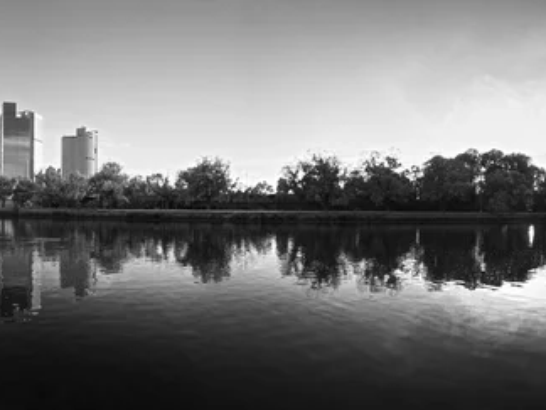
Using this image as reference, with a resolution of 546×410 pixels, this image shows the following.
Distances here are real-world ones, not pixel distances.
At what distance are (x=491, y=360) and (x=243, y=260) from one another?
2324 centimetres

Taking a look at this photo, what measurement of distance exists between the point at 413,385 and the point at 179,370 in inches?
224

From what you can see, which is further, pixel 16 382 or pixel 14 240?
pixel 14 240

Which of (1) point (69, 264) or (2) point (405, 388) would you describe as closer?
(2) point (405, 388)

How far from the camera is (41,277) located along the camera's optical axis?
2639 centimetres

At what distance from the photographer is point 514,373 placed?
10802 millimetres

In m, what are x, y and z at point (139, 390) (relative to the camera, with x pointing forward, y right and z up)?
(11.09, -2.89, -4.12)

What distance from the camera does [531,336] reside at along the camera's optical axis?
1365 centimetres

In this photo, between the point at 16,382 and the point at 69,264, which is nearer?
the point at 16,382

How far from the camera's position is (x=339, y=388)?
10.5 m

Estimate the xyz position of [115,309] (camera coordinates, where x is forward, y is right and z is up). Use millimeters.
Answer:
(18789, -5728, -3911)

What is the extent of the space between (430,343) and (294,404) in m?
5.46

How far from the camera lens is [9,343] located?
1477 centimetres

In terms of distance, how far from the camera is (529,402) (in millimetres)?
9297

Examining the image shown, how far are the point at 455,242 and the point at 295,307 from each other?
35.0 metres

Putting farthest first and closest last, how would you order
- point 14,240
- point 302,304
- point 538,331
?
point 14,240, point 302,304, point 538,331

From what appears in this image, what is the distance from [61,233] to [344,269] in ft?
147

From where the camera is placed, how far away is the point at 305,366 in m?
11.9

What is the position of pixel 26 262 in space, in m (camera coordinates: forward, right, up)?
(32.68, -15.24, -3.63)

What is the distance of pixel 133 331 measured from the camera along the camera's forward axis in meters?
15.7

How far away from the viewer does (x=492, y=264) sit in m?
30.1

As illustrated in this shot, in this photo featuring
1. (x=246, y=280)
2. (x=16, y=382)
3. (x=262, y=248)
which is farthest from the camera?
(x=262, y=248)

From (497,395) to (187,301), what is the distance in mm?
13195
